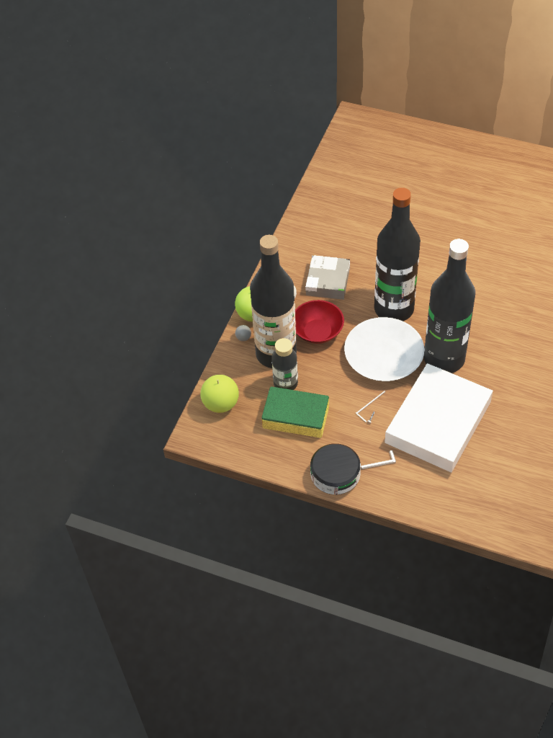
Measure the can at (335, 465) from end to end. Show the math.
Physical span ≈ 8.8 cm
Endpoints: (335, 443), (335, 494)
Span in pixels = 494 - 443 = 51 px
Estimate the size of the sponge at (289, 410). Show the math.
Physical span ≈ 11.0 cm
Endpoints: (264, 406), (326, 417)
Span in pixels = sqrt((326 - 264)^2 + (417 - 406)^2) = 63 px
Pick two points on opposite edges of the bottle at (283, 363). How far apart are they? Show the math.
Physical span ≈ 4.3 cm
Endpoints: (272, 364), (297, 363)
Span in pixels = sqrt((297 - 272)^2 + (364 - 363)^2) = 25 px
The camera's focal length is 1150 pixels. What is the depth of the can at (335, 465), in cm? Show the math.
Depth = focal length * physical span / span in pixels = 1150 * 8.8 / 51 = 198.4 cm
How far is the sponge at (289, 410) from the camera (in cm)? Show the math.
Depth = focal length * physical span / span in pixels = 1150 * 11.0 / 63 = 200.8 cm
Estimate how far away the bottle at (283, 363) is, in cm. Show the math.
Depth = focal length * physical span / span in pixels = 1150 * 4.3 / 25 = 197.8 cm
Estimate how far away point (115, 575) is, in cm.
179.5
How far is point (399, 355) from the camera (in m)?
2.11
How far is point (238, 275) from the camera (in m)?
3.49
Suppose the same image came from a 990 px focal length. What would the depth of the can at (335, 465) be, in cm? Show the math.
Depth = focal length * physical span / span in pixels = 990 * 8.8 / 51 = 170.8 cm
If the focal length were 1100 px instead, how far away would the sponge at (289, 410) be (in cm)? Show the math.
Depth = focal length * physical span / span in pixels = 1100 * 11.0 / 63 = 192.1 cm
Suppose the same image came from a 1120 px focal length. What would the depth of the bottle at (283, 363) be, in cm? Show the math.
Depth = focal length * physical span / span in pixels = 1120 * 4.3 / 25 = 192.6 cm
